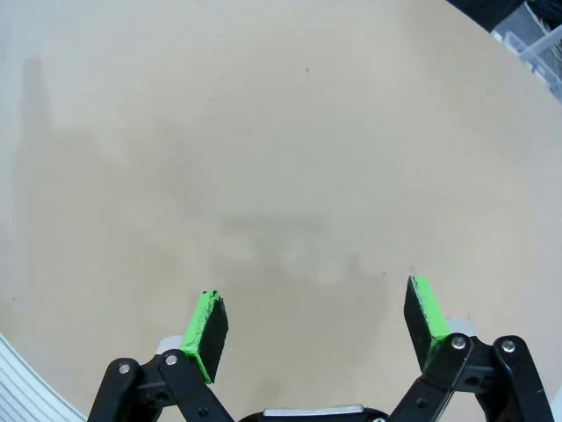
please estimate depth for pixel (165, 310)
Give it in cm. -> 25.2
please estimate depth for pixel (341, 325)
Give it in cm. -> 24.8
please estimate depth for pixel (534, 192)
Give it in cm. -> 26.3
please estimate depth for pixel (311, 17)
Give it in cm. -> 29.6
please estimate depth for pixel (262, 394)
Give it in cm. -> 24.0
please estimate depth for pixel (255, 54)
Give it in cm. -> 29.0
